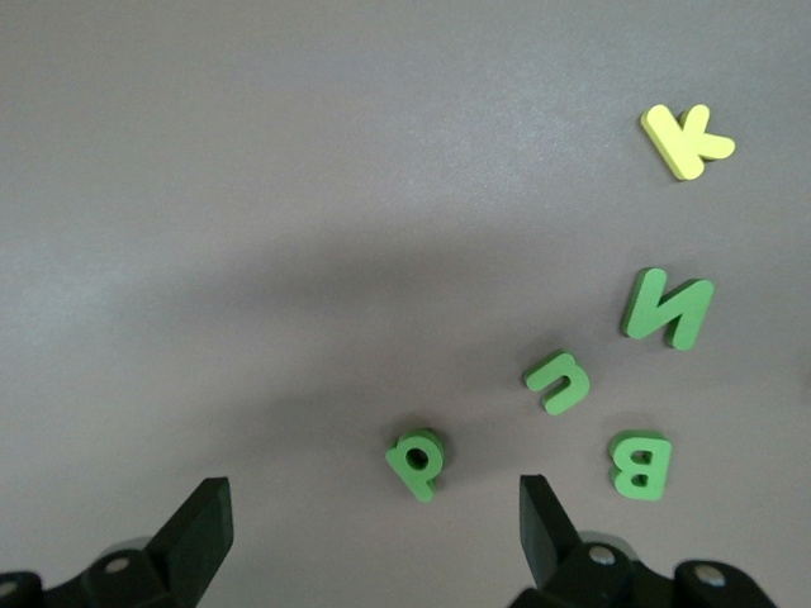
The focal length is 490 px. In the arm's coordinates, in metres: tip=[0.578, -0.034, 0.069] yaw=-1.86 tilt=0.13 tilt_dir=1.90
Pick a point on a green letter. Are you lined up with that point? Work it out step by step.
Green letter: pixel (651, 309)
Where the gripper would land: (400, 401)
Gap right in the image ≈ 0.110 m
Gap up in the image ≈ 0.046 m
Image right, in the arm's axes = (cos(yaw), sin(yaw)) = (cos(-1.86), sin(-1.86)) = (-0.285, -0.958)
Image up, in the arm's axes = (-sin(yaw), cos(yaw)) = (0.958, -0.285)
Move = gap right × image right + gap up × image up = 0.110 × (-0.285, -0.958) + 0.046 × (0.958, -0.285) = (0.013, -0.118) m
New position = tip + move = (0.578, -0.034) + (0.013, -0.118) = (0.591, -0.152) m
Length of the move = √(0.013² + (-0.118)²) = 0.119 m
Lined up (within 0.02 m)? 0.119 ≥ 0.02, so no
